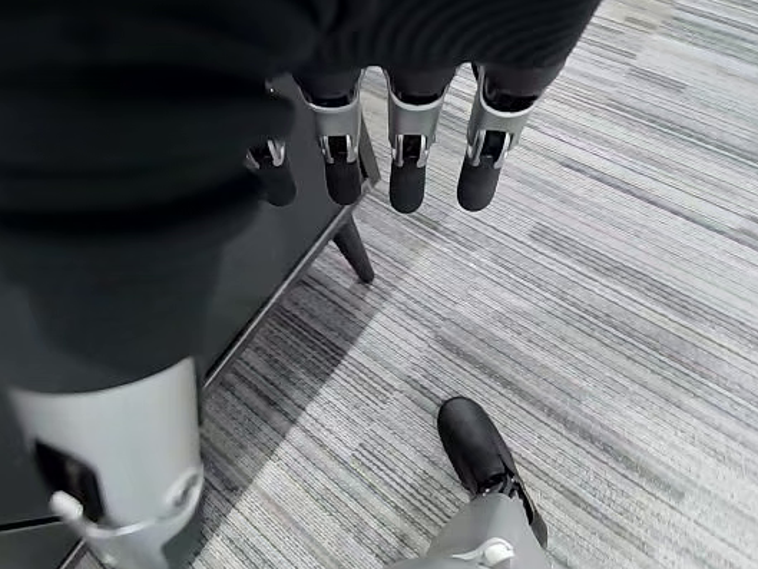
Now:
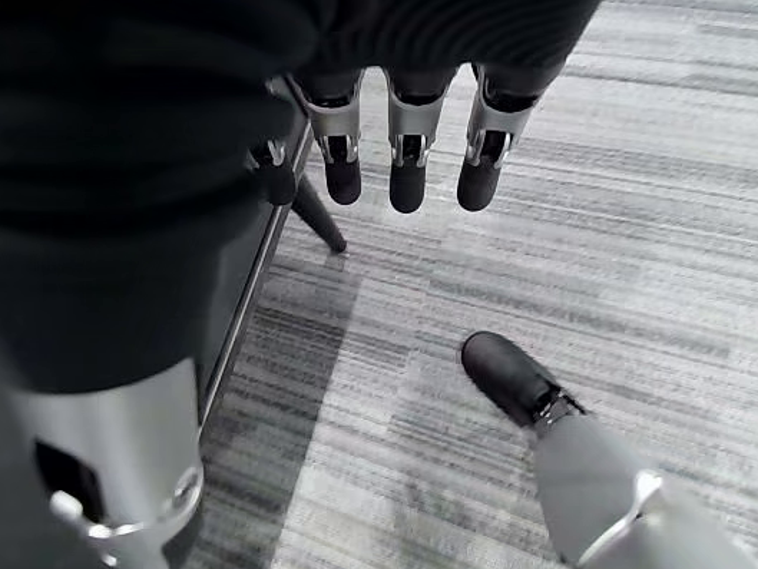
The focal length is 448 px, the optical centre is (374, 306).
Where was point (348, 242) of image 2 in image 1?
[376, 276]
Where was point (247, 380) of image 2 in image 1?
[248, 367]
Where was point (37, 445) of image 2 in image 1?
on the gripper
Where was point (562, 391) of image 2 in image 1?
[515, 477]
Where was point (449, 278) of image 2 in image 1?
[452, 339]
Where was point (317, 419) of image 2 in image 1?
[295, 422]
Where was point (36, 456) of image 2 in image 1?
on the gripper
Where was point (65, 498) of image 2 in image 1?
on the gripper
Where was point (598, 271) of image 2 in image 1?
[588, 379]
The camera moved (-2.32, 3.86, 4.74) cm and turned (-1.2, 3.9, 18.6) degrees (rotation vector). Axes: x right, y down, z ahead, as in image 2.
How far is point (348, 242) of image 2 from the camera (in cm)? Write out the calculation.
Same point in image 1: (376, 276)
Lens distortion: small
With the camera's turn undone = (376, 276) rotated by (1.2, -3.9, -18.6) degrees = (335, 272)
Shift in y = 272 - 242 = 30 px
Pixels from centre = 272 - 306 = -34 px
Depth = (focal length × move down - pixels from centre × move ahead) / shift = (448 × 3.86 - (-34) × 4.74) / 30 = (1729.28 - (-161.16)) / 30 = 1890.44 / 30 = 63.0 cm
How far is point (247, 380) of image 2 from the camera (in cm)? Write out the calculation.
Same point in image 1: (248, 367)
Lens distortion: small
With the camera's turn undone = (248, 367) rotated by (1.2, -3.9, -18.6) degrees = (241, 401)
Shift in y = 401 - 380 = 21 px
Pixels from centre = 401 - 306 = 95 px
Depth = (focal length × move down - pixels from centre × move ahead) / shift = (448 × 3.86 - 95 × 4.74) / 21 = (1729.28 - 450.3) / 21 = 1278.98 / 21 = 60.9 cm
